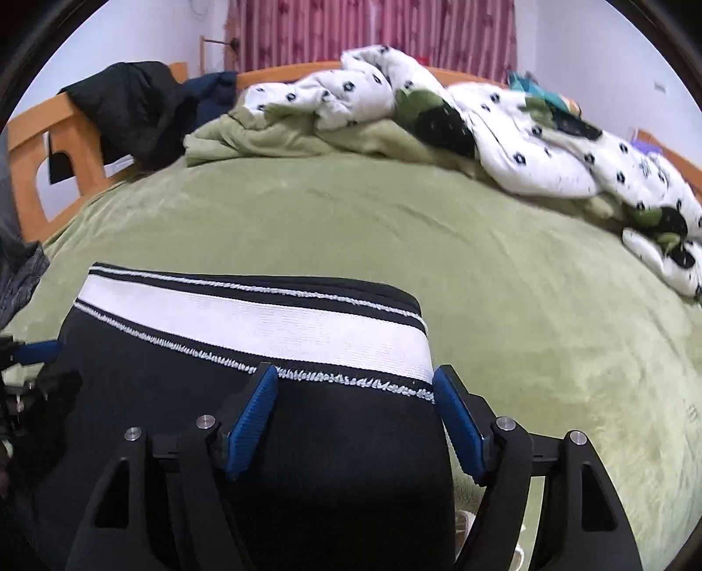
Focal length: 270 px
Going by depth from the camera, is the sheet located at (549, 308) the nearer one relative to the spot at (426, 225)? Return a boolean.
true
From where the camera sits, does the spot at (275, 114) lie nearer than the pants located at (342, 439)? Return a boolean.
false
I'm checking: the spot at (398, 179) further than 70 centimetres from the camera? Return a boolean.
false
